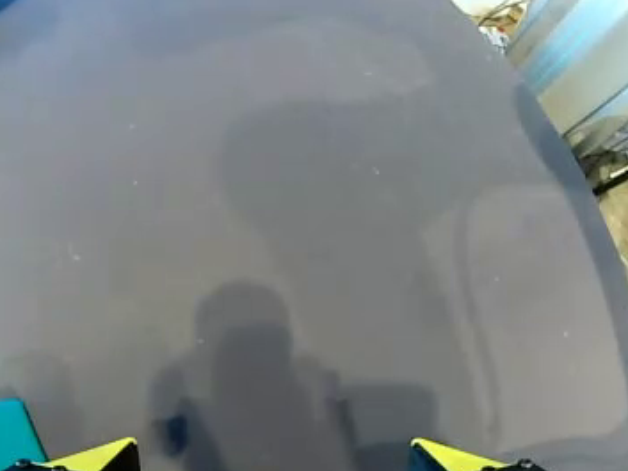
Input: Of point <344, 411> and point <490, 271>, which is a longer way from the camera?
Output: Point <490, 271>
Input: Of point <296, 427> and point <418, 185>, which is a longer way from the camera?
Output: Point <418, 185>
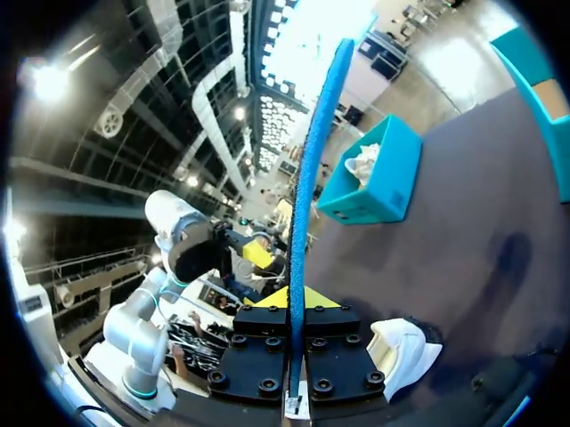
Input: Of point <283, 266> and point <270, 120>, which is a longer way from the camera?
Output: Point <270, 120>
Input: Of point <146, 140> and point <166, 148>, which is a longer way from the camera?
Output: Point <166, 148>
